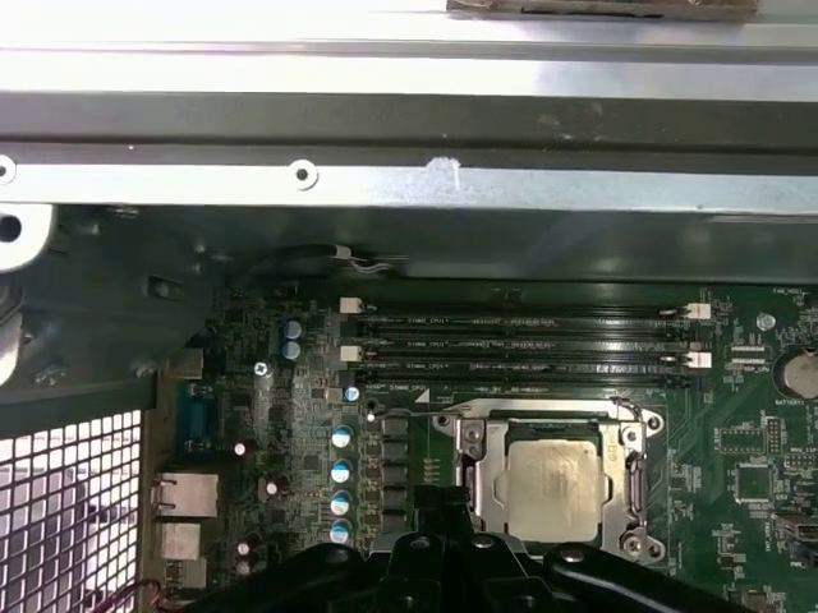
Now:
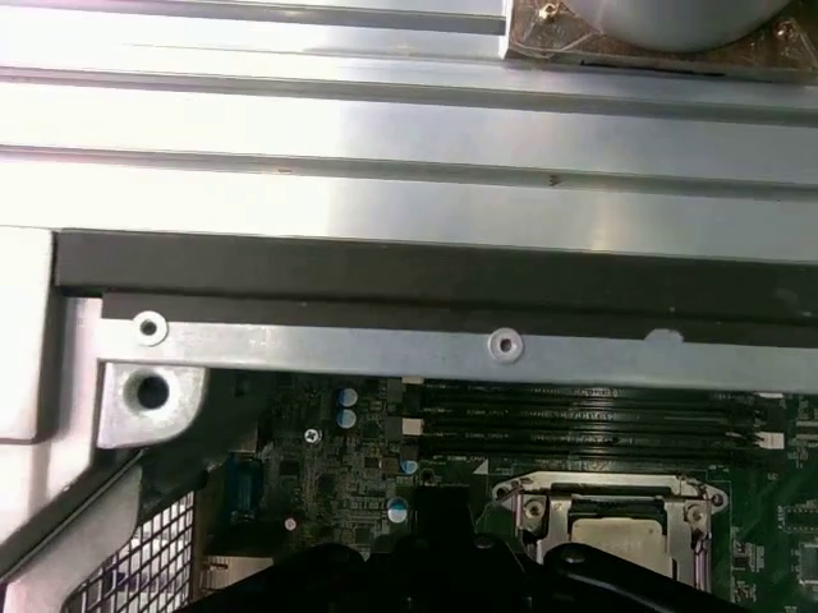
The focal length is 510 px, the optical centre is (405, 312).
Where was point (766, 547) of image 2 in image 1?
[702, 467]
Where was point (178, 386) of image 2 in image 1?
[28, 222]
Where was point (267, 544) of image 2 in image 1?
[217, 464]
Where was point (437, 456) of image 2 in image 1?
[380, 385]
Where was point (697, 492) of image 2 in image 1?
[633, 415]
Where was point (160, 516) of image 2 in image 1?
[99, 422]
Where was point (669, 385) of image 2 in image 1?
[449, 206]
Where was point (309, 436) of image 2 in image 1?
[259, 369]
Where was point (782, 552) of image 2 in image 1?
[719, 472]
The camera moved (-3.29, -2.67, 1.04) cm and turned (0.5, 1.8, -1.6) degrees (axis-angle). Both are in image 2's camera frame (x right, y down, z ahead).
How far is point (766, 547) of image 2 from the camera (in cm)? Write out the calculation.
Match in image 1: (702, 467)
Lens distortion: small
Without the rotation = (702, 467) rotated by (-0.5, -1.8, 1.6) degrees = (677, 477)
Shift in x = 677 - 766 = -89 px
Pixels from centre = 677 - 405 = 272 px
Depth = (focal length * move right - pixels from centre * move ahead) / shift = (510 * (-3.29) - 272 * 1.04) / (-89) = (-1677.9 - 282.88) / (-89) = -1960.78 / (-89) = 22.0 cm
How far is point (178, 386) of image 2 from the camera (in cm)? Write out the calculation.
Match in image 1: (28, 222)
Lens distortion: small
Without the rotation = (28, 222) rotated by (-0.5, -1.8, 1.6) degrees = (6, 214)
Shift in x = 6 - 178 = -172 px
Pixels from centre = 6 - 405 = -399 px
Depth = (focal length * move right - pixels from centre * move ahead) / shift = (510 * (-3.29) - (-399) * 1.04) / (-172) = (-1677.9 - (-414.96)) / (-172) = -1262.94 / (-172) = 7.3 cm
